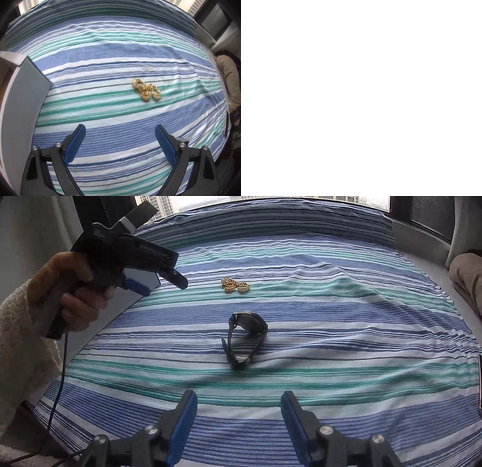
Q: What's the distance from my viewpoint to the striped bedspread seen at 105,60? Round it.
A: I'd say 20 cm.
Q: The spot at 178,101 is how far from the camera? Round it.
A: Looks like 21 cm.
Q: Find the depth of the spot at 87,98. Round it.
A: Close to 17 cm.
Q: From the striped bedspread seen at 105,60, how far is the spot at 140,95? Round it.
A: Around 11 cm.
